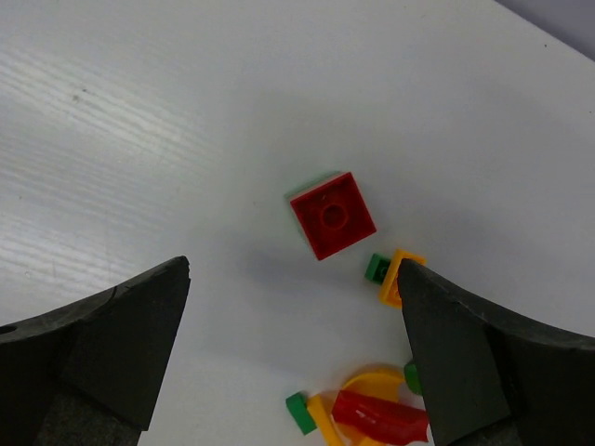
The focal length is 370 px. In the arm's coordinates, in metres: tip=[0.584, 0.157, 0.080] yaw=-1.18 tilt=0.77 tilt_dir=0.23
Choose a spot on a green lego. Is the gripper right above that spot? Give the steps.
Green lego: at (378, 264)
Spot straight below the gripper: (280, 240)
Gap right in the picture ~ 0.058 m
Gap up in the picture ~ -0.015 m
Picture right, in the arm's axes = (cos(yaw), sin(yaw)) = (cos(-1.18), sin(-1.18)) = (0.381, -0.925)
Picture up, in the arm's axes = (-sin(yaw), cos(yaw)) = (0.925, 0.381)
Move = gap right * picture right + gap up * picture up = 0.058 * (0.381, -0.925) + (-0.015) * (0.925, 0.381) = (0.008, -0.059) m
Target = tip + move = (0.584, 0.157) + (0.008, -0.059) = (0.592, 0.098) m
Distance to move = sqrt(0.008**2 + (-0.059)**2) = 0.060 m
Lined up (within 0.02 m)? 0.060 >= 0.02, so no
